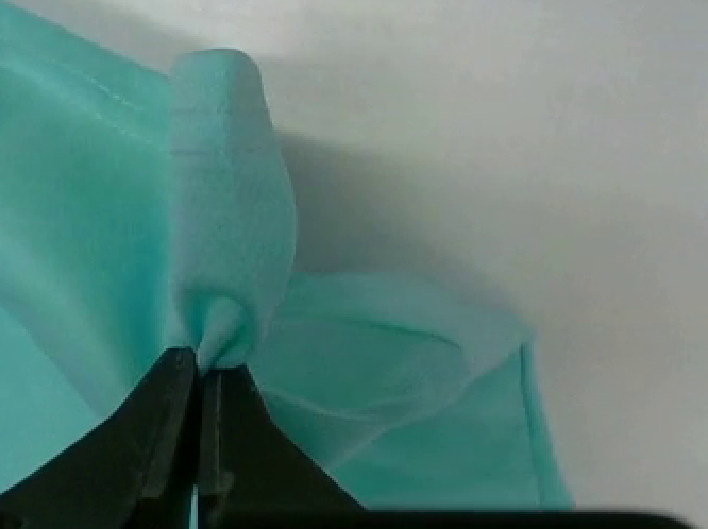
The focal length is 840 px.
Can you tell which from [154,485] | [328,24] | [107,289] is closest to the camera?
[154,485]

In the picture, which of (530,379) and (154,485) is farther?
(530,379)

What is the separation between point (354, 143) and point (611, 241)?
8.1 centimetres

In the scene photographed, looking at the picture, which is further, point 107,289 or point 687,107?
point 687,107

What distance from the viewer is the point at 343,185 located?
25.2cm

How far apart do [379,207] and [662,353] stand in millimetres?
96

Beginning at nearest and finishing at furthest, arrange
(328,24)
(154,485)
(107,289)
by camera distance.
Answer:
(154,485)
(107,289)
(328,24)

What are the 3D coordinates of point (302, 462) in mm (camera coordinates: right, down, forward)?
(-6, 23, 96)

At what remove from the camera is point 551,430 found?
271 mm

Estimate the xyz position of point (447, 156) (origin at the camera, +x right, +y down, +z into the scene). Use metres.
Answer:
(0.026, -0.031, 0.250)

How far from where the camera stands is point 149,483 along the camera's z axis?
88 mm

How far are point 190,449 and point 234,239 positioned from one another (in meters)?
0.045

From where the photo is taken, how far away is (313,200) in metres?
0.253

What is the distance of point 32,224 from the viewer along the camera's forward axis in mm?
202

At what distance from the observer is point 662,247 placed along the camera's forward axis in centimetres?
25.6

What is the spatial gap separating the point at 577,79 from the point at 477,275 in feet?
0.204

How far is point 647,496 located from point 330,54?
0.559 feet

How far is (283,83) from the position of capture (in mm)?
245

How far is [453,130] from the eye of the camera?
248 mm

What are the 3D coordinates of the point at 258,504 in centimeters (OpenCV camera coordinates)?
(-0.9, 2.4, 8.1)

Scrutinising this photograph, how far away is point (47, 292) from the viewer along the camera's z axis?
204mm

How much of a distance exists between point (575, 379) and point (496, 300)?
0.116 feet

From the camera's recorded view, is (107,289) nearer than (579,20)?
Yes
